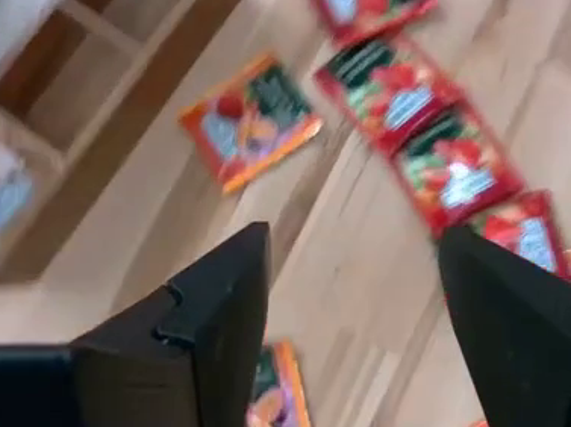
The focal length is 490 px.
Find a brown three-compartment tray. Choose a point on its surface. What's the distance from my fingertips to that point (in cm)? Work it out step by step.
Where the fingertips would meet: at (365, 250), depth ≈ 11.0 cm
Brown three-compartment tray: at (79, 91), depth ≈ 32.3 cm
Ahead = object depth − fingertip depth = 32.3 − 11.0 = 21.3 cm
Right of the fingertips ≈ -16.9 cm
Down from the fingertips ≈ -6.8 cm
Straight-line distance = √(ahead² + right² + down²) = √(21.3² + (-16.9)² + (-6.8)²) = 28.0 cm
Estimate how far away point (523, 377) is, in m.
0.073
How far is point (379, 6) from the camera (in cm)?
32.2
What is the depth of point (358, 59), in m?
0.320
